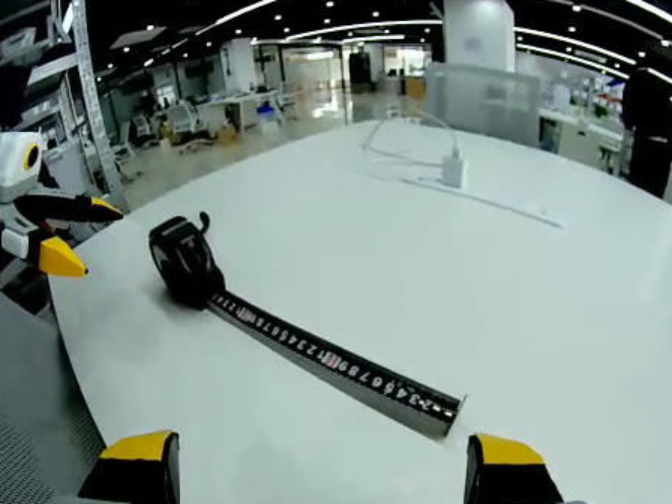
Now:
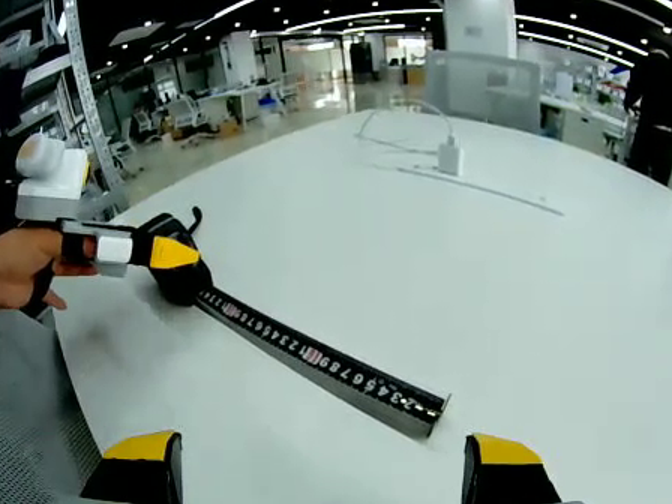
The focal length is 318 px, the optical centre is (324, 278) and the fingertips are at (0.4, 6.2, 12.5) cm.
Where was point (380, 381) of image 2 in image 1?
[398, 384]
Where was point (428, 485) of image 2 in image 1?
[445, 482]
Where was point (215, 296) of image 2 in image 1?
[228, 300]
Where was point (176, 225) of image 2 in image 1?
[190, 229]
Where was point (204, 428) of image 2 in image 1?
[211, 427]
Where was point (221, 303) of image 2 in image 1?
[235, 308]
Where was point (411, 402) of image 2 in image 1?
[429, 403]
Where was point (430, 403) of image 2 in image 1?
[447, 404]
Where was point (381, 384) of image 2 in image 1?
[400, 387]
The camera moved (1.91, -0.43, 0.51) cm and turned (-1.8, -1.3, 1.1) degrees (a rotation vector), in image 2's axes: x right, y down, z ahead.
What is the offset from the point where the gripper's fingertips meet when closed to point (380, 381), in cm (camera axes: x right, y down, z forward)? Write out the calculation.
Same point in image 1: (398, 384)
Lens distortion: small
Without the rotation = (398, 384) rotated by (1.8, 1.3, -1.1) degrees = (407, 372)
Parallax in x = 407 - 380 = 27 px
Pixels from centre = 407 - 324 = 83 px
Depth = (focal length · move right - pixels from centre · move ahead) / parallax = (318 · 1.91 - 83 · 0.51) / 27 = (607.38 - 42.33) / 27 = 565.05 / 27 = 20.9 cm
Right of the camera ≈ 3.9 cm
Down from the camera ≈ 7.1 cm
Offset = (right, down, depth) - fingertips = (3.9, 7.1, 20.9) - (0.4, 6.2, 12.5) = (3.5, 0.9, 8.4) cm
Is that point where the fingertips would close? no
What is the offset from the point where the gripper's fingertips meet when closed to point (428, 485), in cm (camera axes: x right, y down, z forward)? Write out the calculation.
Same point in image 1: (445, 482)
Lens distortion: too large to triangulate
Depth by eye ≈ 15.5 cm
Right of the camera ≈ 6.3 cm
Down from the camera ≈ 12.5 cm
Offset = (right, down, depth) - fingertips = (6.3, 12.5, 15.5) - (0.4, 6.2, 12.5) = (5.9, 6.3, 3.0) cm
Is that point where the fingertips would close? no
